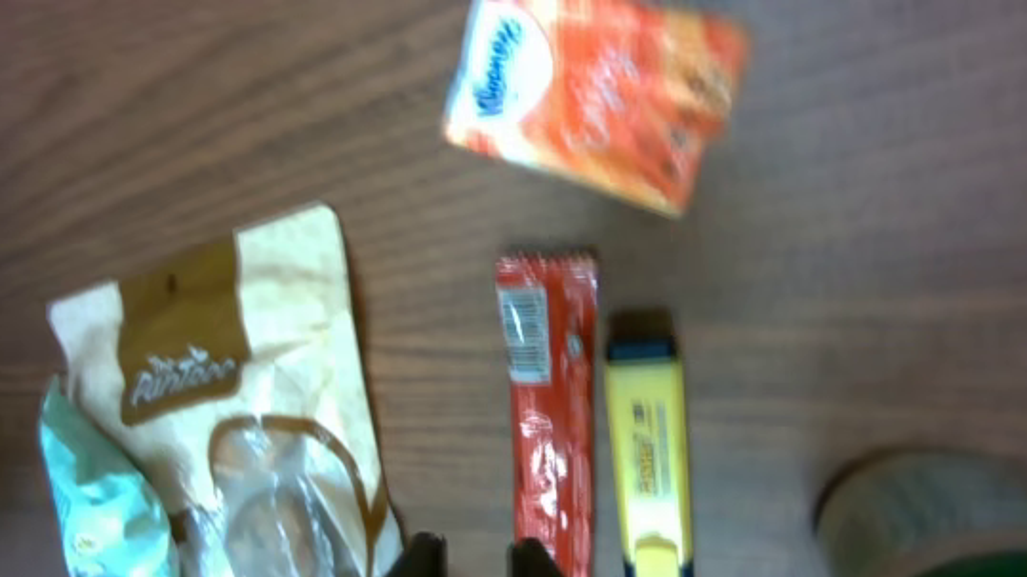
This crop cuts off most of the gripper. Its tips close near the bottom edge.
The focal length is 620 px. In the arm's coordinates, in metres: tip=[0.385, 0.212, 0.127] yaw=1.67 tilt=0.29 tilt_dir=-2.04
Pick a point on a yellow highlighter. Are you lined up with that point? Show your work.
Yellow highlighter: at (646, 412)
Spot straight below the gripper: (574, 346)
Offset right in the picture ≈ 0.025 m
Offset up in the picture ≈ -0.020 m
Picture right, in the arm's axes = (cos(yaw), sin(yaw)) = (cos(1.67), sin(1.67)) = (-0.099, 0.995)
Picture up, in the arm's axes = (-sin(yaw), cos(yaw)) = (-0.995, -0.099)
Move = offset right × picture right + offset up × picture up = 0.025 × (-0.099, 0.995) + (-0.020) × (-0.995, -0.099) = (0.017, 0.027) m
Goal = tip + move = (0.385, 0.212) + (0.017, 0.027) = (0.402, 0.239) m
Length of the move = √(0.017² + 0.027²) = 0.032 m
Lined up (within 0.02 m)? 0.032 ≥ 0.02, so no
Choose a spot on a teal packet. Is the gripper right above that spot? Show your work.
Teal packet: at (120, 558)
Spot straight below the gripper: (574, 346)
Offset right in the picture ≈ -0.173 m
Offset up in the picture ≈ -0.091 m
Picture right, in the arm's axes = (cos(yaw), sin(yaw)) = (cos(1.67), sin(1.67)) = (-0.099, 0.995)
Picture up, in the arm's axes = (-sin(yaw), cos(yaw)) = (-0.995, -0.099)
Move = offset right × picture right + offset up × picture up = -0.173 × (-0.099, 0.995) + (-0.091) × (-0.995, -0.099) = (0.108, -0.163) m
Goal = tip + move = (0.385, 0.212) + (0.108, -0.163) = (0.493, 0.049) m
Length of the move = √(0.108² + (-0.163)²) = 0.196 m
Lined up (within 0.02 m)? 0.196 ≥ 0.02, so no
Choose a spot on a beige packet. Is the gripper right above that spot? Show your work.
Beige packet: at (210, 341)
Spot straight below the gripper: (574, 346)
Offset right in the picture ≈ -0.141 m
Offset up in the picture ≈ -0.006 m
Picture right, in the arm's axes = (cos(yaw), sin(yaw)) = (cos(1.67), sin(1.67)) = (-0.099, 0.995)
Picture up, in the arm's axes = (-sin(yaw), cos(yaw)) = (-0.995, -0.099)
Move = offset right × picture right + offset up × picture up = -0.141 × (-0.099, 0.995) + (-0.006) × (-0.995, -0.099) = (0.020, -0.140) m
Goal = tip + move = (0.385, 0.212) + (0.020, -0.140) = (0.405, 0.072) m
Length of the move = √(0.020² + (-0.140)²) = 0.141 m
Lined up (within 0.02 m)? 0.141 ≥ 0.02, so no
